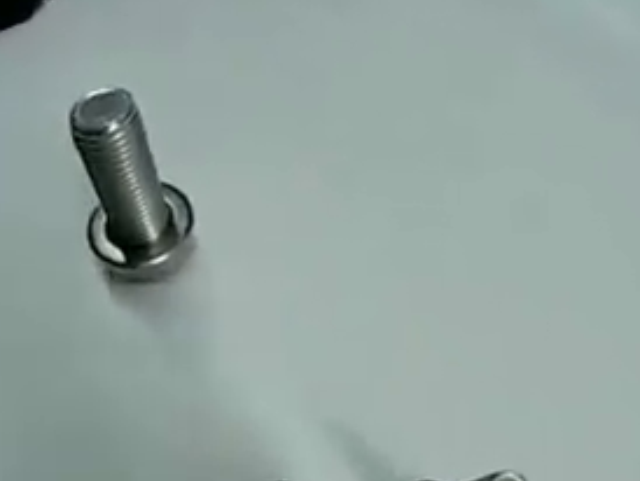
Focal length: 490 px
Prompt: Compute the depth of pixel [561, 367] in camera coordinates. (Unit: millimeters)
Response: 155 millimeters.

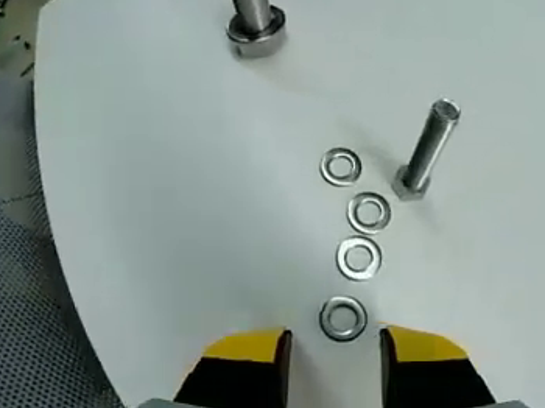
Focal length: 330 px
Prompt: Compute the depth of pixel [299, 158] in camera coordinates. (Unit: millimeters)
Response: 154 millimeters.

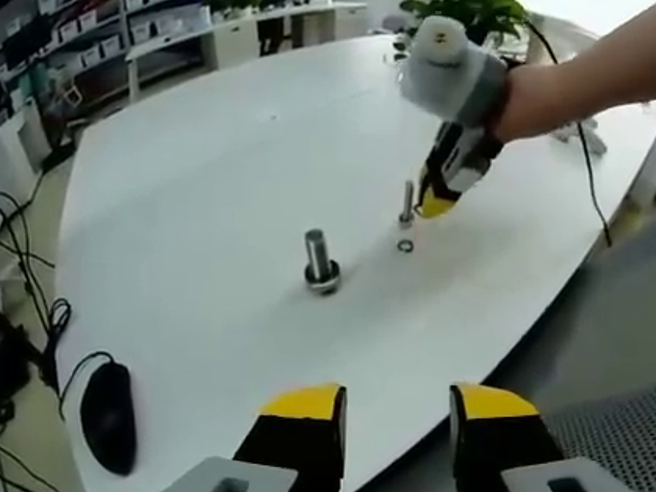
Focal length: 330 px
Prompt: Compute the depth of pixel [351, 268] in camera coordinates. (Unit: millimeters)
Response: 350 millimeters.

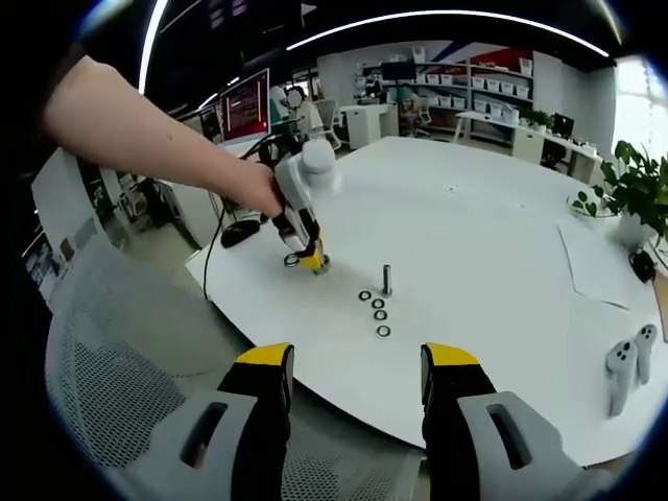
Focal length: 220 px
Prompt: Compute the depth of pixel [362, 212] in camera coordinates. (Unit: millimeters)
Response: 517 millimeters.

